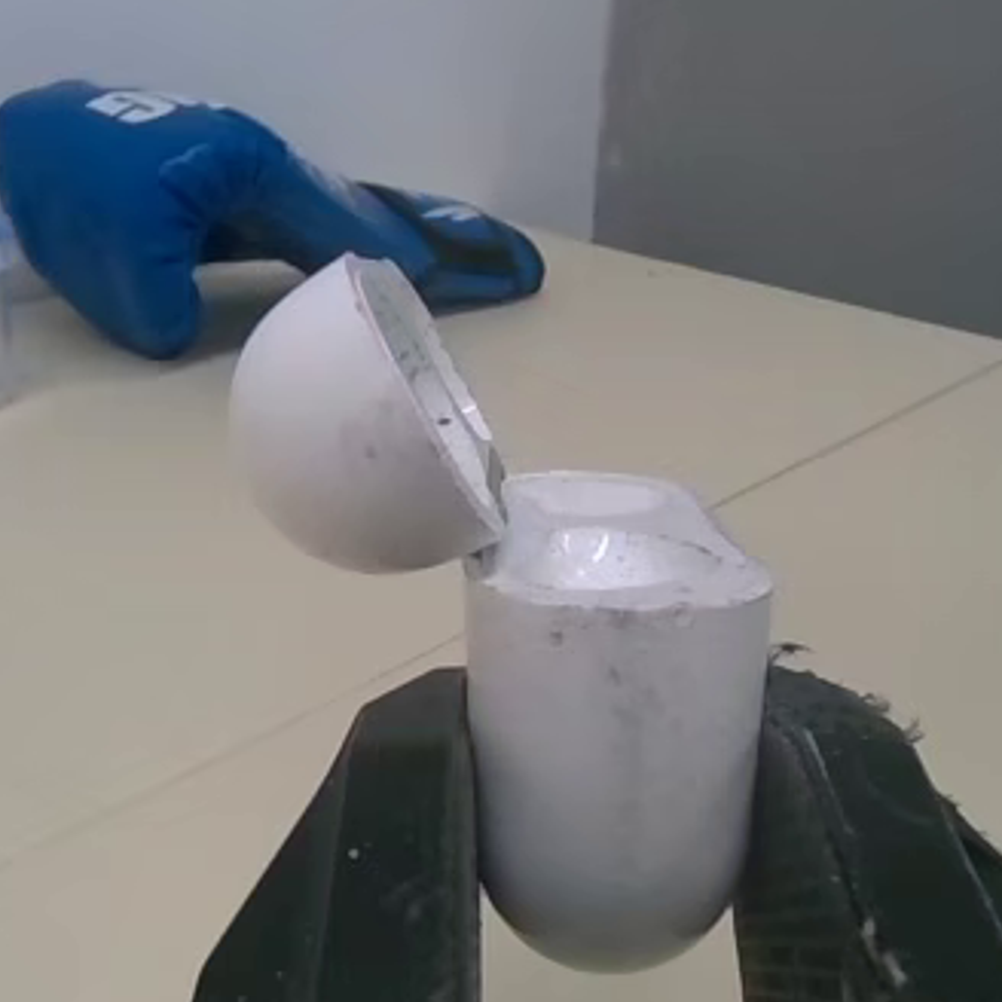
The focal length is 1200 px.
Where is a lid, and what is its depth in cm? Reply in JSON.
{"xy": [368, 459], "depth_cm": 7.3}
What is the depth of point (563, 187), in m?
0.898
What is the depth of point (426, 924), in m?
0.064
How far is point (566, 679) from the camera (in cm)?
7.3
